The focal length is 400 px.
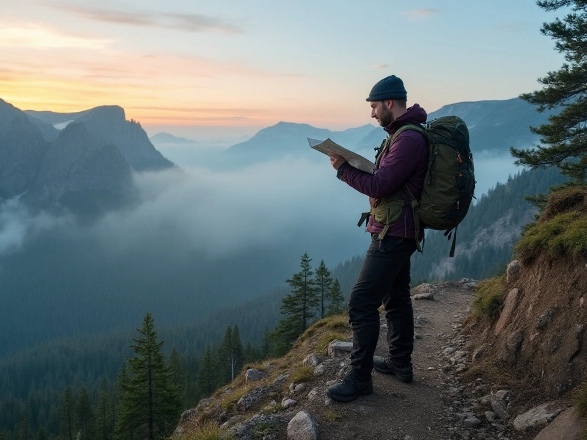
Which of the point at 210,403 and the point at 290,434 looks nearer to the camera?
the point at 290,434

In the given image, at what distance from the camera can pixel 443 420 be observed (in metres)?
5.39

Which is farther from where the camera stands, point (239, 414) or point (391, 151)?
point (239, 414)

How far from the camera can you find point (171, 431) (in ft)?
85.8

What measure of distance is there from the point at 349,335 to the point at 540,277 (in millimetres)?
4436

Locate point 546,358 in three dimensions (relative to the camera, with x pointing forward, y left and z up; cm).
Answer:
(573, -341, -188)

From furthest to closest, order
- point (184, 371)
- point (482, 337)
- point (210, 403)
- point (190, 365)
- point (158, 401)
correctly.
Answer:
point (190, 365) → point (184, 371) → point (158, 401) → point (210, 403) → point (482, 337)

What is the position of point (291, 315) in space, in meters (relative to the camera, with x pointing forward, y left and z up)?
(32.34, 0.18, -7.63)

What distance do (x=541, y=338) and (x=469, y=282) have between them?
42.4 ft

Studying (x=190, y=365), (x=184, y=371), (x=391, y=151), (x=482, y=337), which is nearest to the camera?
(x=391, y=151)

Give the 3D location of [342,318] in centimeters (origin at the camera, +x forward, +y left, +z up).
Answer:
(1209, -144, -293)

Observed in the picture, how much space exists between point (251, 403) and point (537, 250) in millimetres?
5799

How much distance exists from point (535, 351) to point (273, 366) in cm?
678

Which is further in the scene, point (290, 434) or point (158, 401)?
point (158, 401)

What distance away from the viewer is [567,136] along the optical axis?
1883 cm

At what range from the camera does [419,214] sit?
4.92 metres

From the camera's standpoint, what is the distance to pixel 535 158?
19.3 m

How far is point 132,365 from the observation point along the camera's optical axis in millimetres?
22191

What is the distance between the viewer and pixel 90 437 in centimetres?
4352

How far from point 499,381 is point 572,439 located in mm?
2036

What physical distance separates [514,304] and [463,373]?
1.65m

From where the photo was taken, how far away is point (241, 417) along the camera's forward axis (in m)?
6.59

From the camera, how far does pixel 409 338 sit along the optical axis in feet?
20.5
